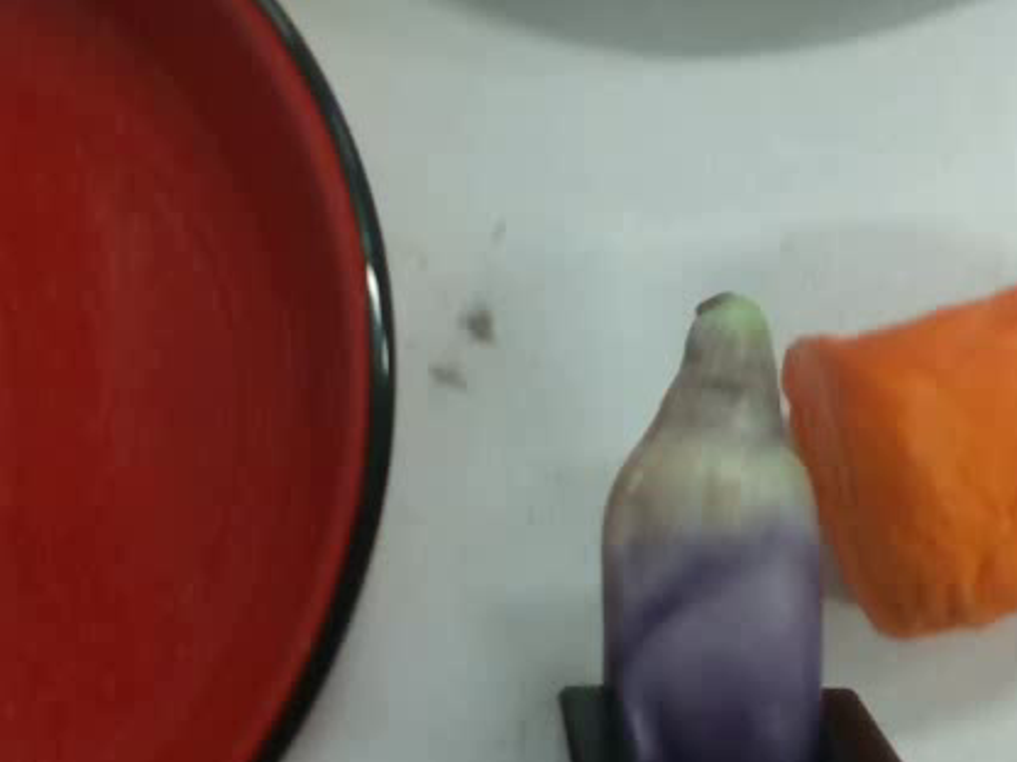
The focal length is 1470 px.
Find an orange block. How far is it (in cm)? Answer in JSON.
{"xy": [1001, 445], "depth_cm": 19.9}
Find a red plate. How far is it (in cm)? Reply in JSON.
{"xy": [40, 328], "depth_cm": 28.4}
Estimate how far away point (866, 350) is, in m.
0.21
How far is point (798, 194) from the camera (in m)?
0.26
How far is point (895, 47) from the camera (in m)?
0.26
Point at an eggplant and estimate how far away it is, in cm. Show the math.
Pixel: (707, 518)
Edge pixels: (605, 633), (820, 633)
Apparent size = 820 - 605 = 215 px
Real size ≈ 2.4 cm
Distance from the camera = focal length × real size / apparent size = 1470 × 2.4 / 215 = 16.4 cm
